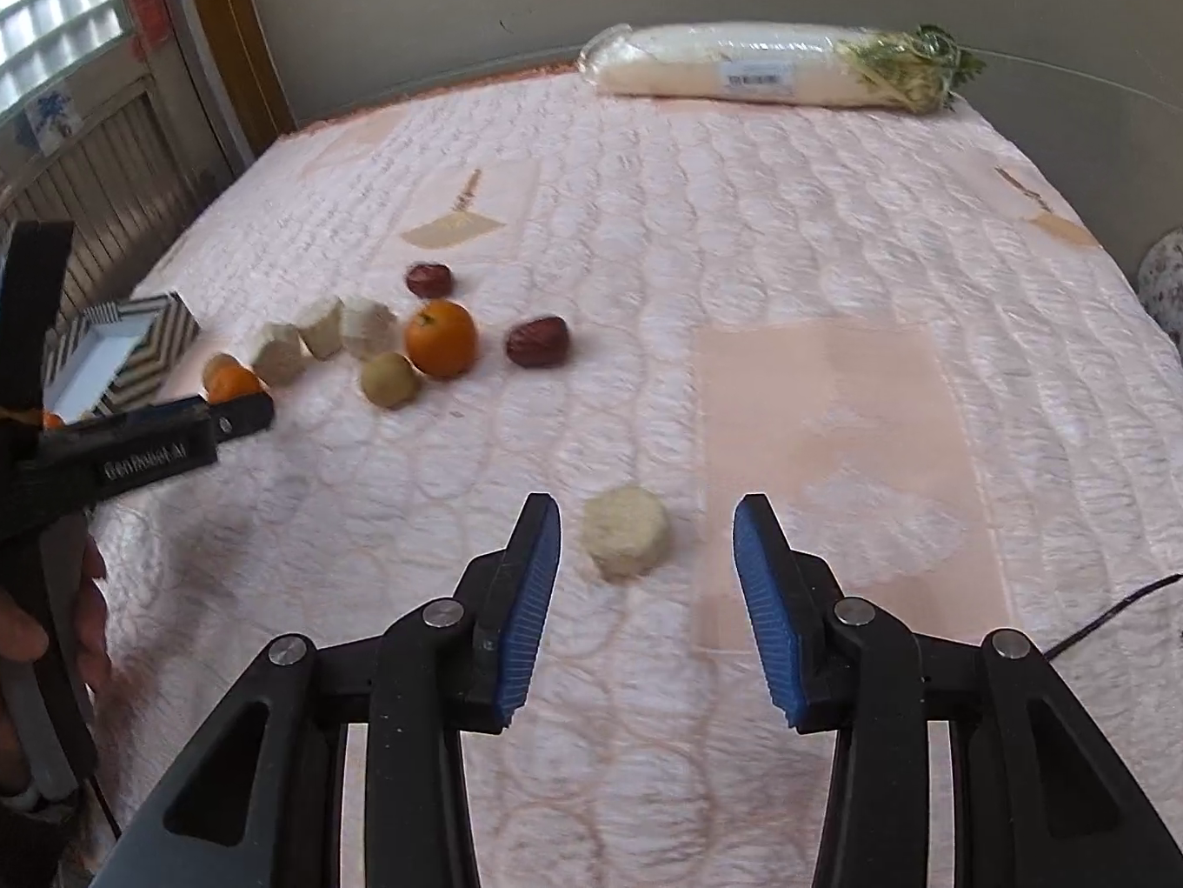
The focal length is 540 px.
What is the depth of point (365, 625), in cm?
15.3
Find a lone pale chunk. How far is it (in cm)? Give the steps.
Location: (628, 532)
Edge pixels: (585, 552), (668, 510)
Size in pixels = √((668 − 585)² + (552 − 510)²) = 93 px
Real size ≈ 2.8 cm
Depth = focal length × real size ÷ size in pixels = 540 × 2.8 ÷ 93 = 16.3 cm
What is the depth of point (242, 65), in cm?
57.6
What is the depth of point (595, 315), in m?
0.244
